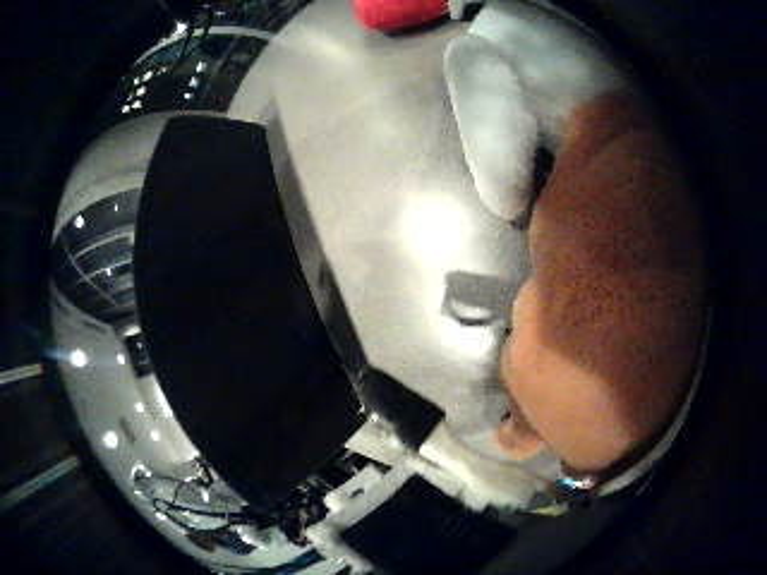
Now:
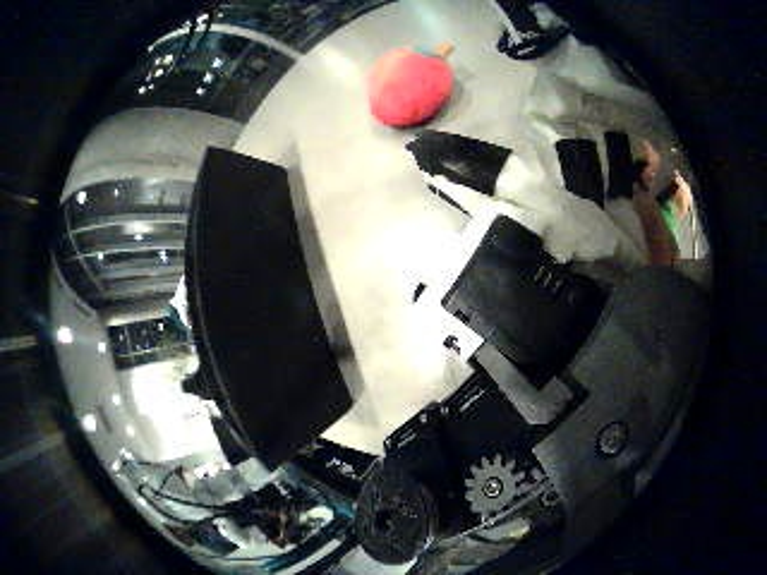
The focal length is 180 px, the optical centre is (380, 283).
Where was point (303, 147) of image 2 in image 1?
[281, 97]
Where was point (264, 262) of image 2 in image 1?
[227, 228]
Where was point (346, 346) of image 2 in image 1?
[348, 335]
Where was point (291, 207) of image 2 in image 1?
[269, 163]
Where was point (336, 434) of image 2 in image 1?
[350, 438]
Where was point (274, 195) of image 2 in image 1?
[246, 151]
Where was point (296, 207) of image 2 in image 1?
[274, 162]
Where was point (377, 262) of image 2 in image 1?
[383, 199]
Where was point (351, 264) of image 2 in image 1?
[343, 213]
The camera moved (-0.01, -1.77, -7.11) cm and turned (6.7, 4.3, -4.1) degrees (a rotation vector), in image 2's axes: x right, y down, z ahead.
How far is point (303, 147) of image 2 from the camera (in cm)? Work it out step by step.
Match in image 1: (281, 97)
Lens distortion: too large to triangulate
Depth by eye ≈ 23.6 cm
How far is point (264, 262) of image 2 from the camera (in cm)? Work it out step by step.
Match in image 1: (227, 228)
Lens distortion: too large to triangulate
Depth by eye ≈ 18.3 cm
